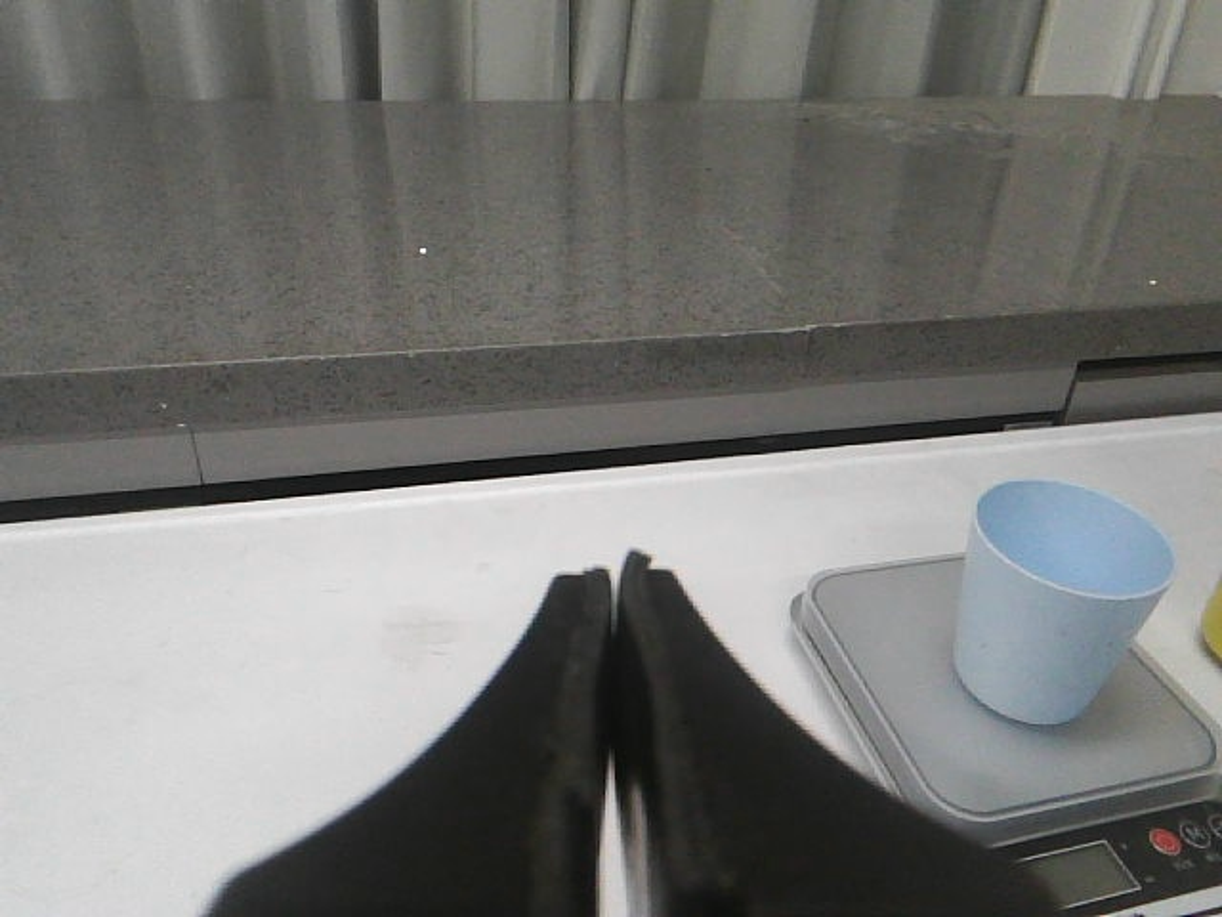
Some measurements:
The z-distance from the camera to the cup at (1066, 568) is 0.40m.
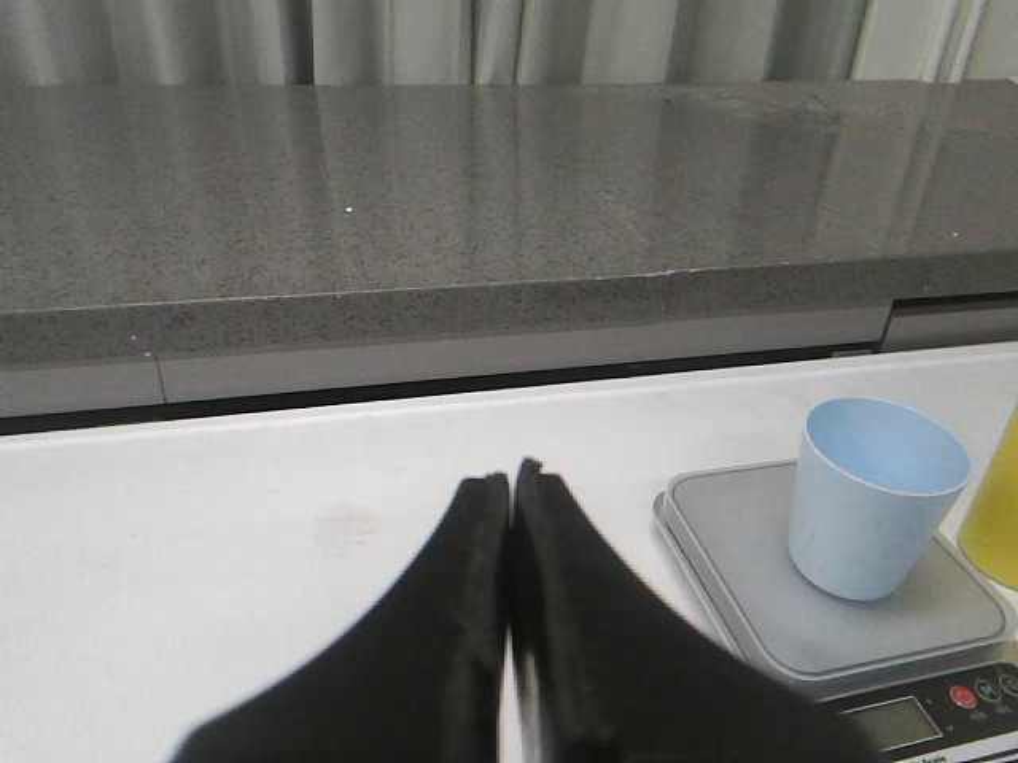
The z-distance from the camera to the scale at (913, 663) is 0.37m.
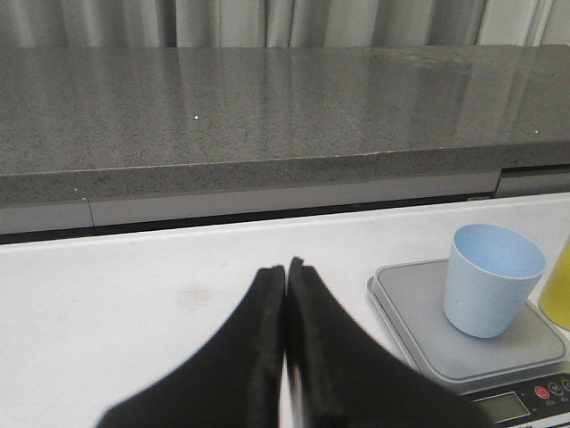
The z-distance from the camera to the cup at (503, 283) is 0.35m.
